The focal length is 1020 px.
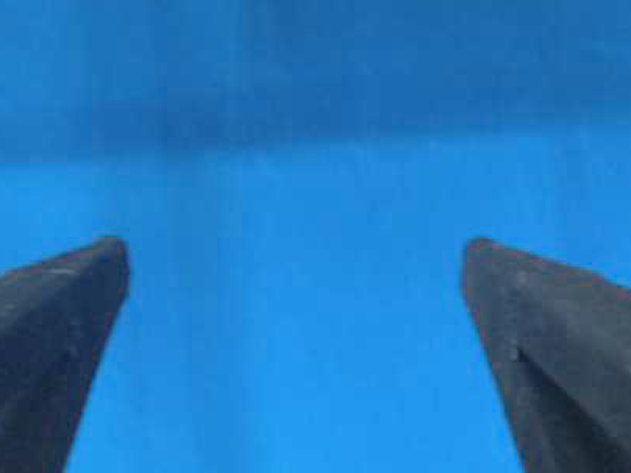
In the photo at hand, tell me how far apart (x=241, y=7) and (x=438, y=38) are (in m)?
0.052

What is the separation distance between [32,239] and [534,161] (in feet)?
0.448

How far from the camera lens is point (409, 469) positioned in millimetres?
283

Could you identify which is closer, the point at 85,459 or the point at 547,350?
the point at 547,350

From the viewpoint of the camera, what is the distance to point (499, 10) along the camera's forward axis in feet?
0.874

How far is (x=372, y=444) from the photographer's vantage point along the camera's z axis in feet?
0.924

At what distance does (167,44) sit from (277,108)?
33mm

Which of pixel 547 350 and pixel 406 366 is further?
pixel 406 366

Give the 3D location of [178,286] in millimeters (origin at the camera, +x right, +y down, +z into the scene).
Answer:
(-37, 14, 275)

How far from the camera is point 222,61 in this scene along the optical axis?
267 mm

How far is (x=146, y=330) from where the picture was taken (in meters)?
0.276

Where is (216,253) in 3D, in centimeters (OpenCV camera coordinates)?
(-2.7, 0.5, 27.4)

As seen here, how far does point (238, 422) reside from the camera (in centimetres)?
28.0

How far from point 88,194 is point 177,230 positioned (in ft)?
0.084

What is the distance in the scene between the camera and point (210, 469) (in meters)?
0.282

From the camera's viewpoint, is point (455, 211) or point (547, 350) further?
point (455, 211)

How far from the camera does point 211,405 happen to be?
0.916ft

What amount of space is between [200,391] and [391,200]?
2.90 inches

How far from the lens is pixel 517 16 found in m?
0.267

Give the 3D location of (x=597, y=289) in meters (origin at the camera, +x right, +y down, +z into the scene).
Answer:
(0.033, 0.006, 0.121)

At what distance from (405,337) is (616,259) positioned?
2.38 inches
